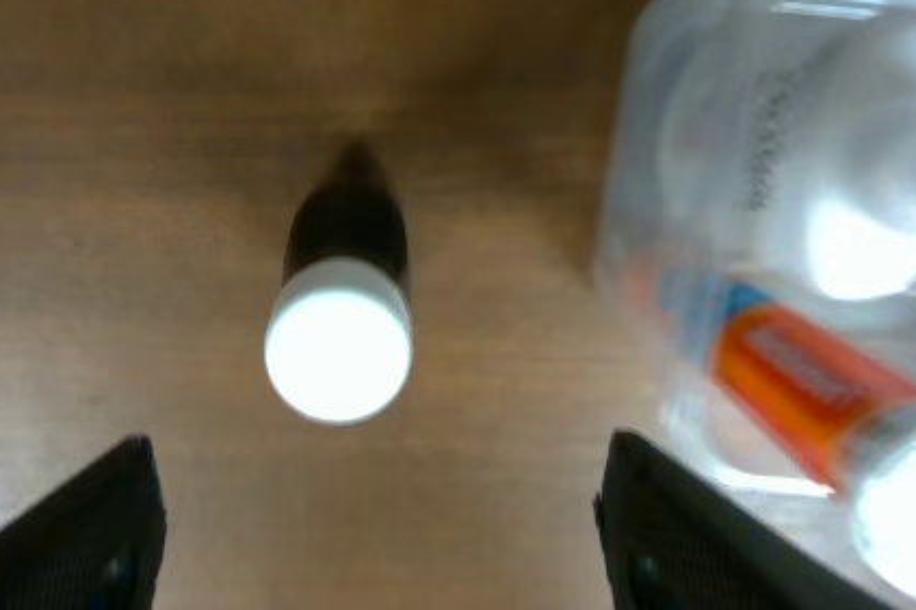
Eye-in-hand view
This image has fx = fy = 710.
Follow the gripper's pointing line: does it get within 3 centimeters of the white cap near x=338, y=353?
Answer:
Yes.
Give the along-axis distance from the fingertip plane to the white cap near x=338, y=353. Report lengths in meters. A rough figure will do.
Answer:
0.04 meters.
